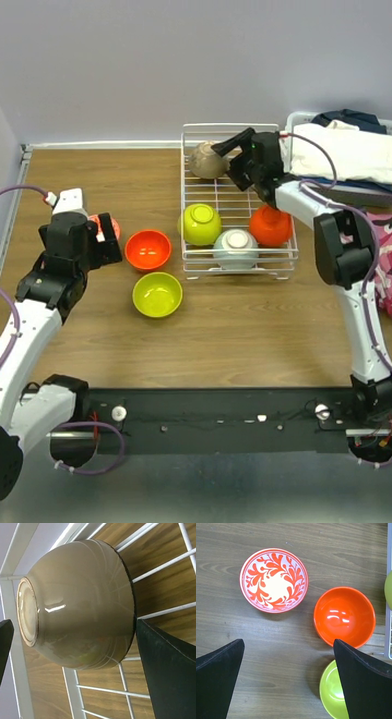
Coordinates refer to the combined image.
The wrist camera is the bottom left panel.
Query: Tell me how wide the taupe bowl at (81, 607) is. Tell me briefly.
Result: 8.3 cm
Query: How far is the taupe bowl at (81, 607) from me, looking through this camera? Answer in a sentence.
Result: The camera is 12.9 cm from the taupe bowl at (81, 607).
